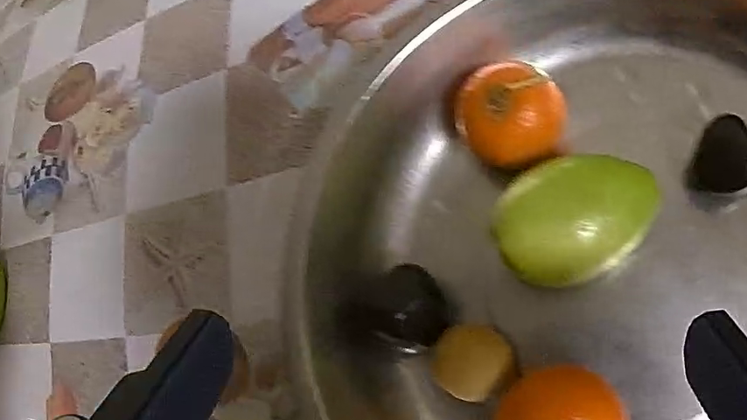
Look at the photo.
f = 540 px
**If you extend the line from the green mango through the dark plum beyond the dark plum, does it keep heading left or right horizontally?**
Left

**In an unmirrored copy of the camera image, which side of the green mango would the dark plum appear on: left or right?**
Left

